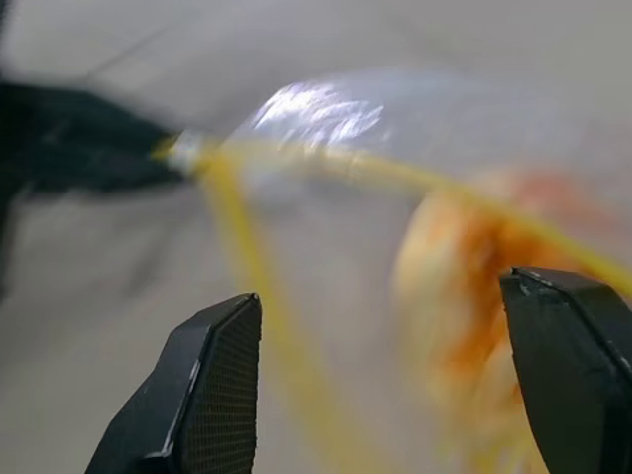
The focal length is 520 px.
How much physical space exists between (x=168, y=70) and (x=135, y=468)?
32.9 cm

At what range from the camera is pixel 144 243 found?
0.265 meters

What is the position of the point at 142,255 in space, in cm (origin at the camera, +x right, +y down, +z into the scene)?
(-8.6, 0.9, 26.2)

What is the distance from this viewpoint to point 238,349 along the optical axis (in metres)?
0.085

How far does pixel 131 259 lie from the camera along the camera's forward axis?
0.262 m

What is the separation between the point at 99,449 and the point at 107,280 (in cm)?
21.1

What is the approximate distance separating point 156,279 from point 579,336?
0.216m

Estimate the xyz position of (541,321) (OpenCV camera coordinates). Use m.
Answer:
(0.035, 0.013, 0.080)

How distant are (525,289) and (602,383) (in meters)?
0.027

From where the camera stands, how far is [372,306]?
0.220 m

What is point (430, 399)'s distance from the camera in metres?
0.195

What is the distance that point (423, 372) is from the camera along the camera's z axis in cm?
20.0

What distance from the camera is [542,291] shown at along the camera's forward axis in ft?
0.264

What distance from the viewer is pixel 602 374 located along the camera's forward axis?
0.063 m

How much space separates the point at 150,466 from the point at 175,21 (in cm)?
37.8

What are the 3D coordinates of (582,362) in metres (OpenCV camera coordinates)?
(0.035, 0.017, 0.066)

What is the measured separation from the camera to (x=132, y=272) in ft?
0.848
